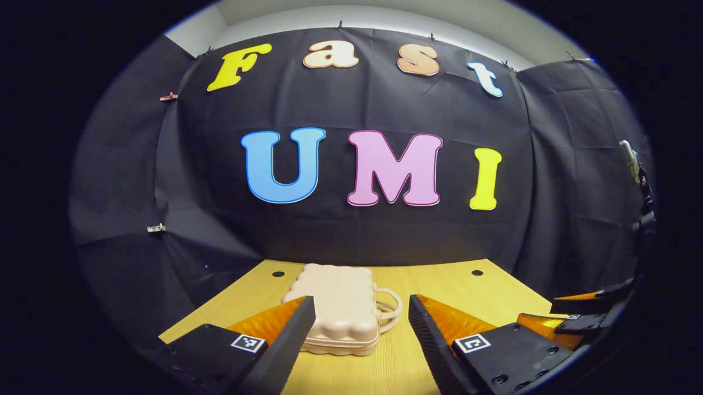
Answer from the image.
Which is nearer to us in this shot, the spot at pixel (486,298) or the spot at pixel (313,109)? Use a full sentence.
Of the spot at pixel (486,298) and the spot at pixel (313,109), the lower depth value goes to the spot at pixel (486,298).

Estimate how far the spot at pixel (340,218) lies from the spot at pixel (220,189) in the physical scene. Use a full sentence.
Measured in 3D, the distance from the spot at pixel (220,189) to the spot at pixel (340,218) is 53.6 centimetres.

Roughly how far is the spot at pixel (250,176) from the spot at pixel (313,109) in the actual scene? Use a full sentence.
Measured point to point, the spot at pixel (250,176) and the spot at pixel (313,109) are 36.9 centimetres apart.

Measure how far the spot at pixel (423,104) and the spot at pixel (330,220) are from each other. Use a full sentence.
The straight-line distance between the spot at pixel (423,104) and the spot at pixel (330,220) is 62.7 centimetres.

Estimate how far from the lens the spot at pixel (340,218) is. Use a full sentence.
The camera sees the spot at pixel (340,218) at a depth of 73.5 centimetres.

